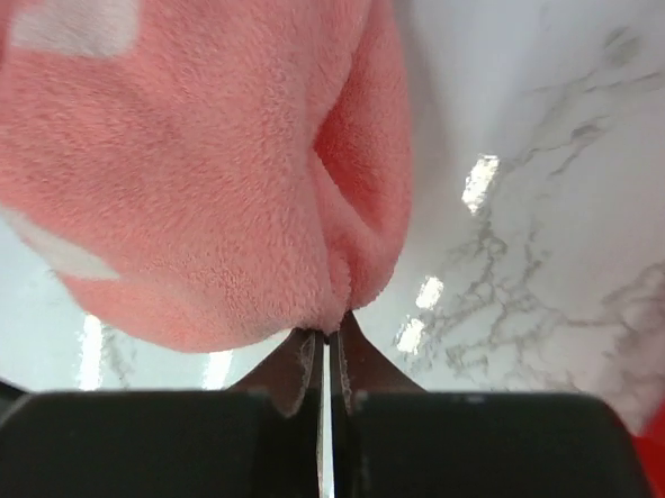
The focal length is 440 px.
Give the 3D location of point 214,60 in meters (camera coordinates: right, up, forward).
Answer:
(-0.032, 0.051, 0.117)

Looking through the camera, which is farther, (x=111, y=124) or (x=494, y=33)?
(x=494, y=33)

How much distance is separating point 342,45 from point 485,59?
2.53 inches

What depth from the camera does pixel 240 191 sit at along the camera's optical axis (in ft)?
0.380

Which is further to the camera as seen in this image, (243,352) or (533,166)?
(243,352)

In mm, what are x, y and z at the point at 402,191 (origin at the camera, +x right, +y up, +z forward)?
(24, 20, 151)

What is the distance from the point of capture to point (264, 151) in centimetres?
11.6

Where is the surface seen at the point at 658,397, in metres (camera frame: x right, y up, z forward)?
(0.148, -0.067, 0.197)

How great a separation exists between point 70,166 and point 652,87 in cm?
19.5

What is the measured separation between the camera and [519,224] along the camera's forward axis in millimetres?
184

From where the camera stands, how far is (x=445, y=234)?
0.191m

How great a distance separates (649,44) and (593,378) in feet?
0.460

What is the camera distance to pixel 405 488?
0.030 metres

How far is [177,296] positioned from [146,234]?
2.0 centimetres

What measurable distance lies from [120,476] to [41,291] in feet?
0.870

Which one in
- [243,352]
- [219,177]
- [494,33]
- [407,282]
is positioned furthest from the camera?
[243,352]

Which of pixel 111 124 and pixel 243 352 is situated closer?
pixel 111 124

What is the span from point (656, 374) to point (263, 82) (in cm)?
20.6

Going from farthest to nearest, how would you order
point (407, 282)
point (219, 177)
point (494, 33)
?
point (407, 282) > point (494, 33) > point (219, 177)

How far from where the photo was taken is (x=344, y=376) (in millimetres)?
84

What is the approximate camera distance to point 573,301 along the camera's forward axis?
0.624 feet

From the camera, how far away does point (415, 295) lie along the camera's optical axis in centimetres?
20.3

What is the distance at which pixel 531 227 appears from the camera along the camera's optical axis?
0.183 meters
